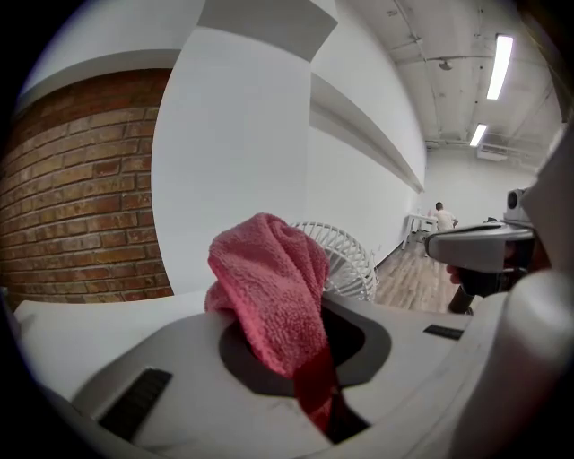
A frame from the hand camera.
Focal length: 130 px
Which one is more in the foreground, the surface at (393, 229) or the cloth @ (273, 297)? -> the cloth @ (273, 297)
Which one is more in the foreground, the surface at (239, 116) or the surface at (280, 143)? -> the surface at (239, 116)
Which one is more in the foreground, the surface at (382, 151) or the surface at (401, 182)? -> the surface at (382, 151)
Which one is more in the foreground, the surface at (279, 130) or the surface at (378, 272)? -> the surface at (279, 130)
